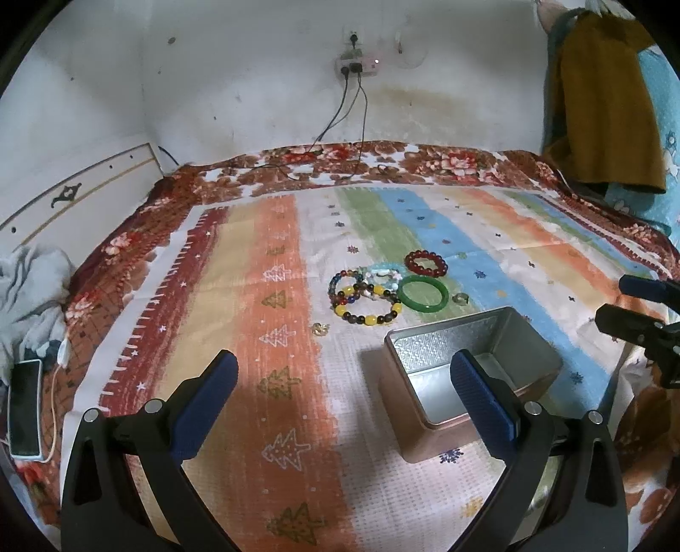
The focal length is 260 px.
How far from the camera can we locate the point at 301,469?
165 mm

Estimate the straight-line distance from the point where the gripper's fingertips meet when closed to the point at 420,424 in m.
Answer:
0.074

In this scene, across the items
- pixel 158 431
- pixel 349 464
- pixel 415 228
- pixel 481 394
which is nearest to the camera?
pixel 158 431

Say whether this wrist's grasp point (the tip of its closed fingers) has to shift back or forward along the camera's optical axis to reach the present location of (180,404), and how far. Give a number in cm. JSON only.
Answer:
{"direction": "back", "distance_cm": 6.7}

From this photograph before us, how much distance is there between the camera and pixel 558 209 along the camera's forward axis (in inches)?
29.22

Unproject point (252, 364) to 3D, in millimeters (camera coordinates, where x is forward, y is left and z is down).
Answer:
(254, 97, 89)

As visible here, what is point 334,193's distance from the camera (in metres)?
0.708

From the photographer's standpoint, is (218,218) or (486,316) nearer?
(486,316)

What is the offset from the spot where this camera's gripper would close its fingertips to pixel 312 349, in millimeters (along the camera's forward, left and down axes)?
(145, 34, 40)

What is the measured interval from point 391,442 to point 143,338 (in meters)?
0.328

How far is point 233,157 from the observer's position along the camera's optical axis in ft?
3.299

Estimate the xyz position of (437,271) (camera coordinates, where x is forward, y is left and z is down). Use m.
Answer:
(0.399, -0.149, -0.015)

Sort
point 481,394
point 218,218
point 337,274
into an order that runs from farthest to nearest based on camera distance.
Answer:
point 218,218 → point 337,274 → point 481,394

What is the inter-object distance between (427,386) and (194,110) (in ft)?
4.272

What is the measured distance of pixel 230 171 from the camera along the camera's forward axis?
0.869 meters

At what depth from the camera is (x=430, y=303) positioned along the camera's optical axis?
34.3cm

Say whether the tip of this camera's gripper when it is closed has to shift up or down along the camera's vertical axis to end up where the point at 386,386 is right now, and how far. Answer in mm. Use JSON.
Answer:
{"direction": "down", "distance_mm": 56}

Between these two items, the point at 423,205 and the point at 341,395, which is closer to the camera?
the point at 341,395

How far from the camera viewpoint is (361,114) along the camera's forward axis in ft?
3.245

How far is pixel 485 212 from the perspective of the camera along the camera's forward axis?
617 millimetres

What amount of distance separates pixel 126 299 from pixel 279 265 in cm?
29.0

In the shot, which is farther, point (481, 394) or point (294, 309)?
point (294, 309)

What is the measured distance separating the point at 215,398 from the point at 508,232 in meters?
0.646

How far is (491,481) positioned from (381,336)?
200 millimetres

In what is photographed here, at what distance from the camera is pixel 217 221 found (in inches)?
23.33

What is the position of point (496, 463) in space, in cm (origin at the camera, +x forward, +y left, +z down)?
(15.5, -13.2, 15.8)

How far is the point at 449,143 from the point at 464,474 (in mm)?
1326
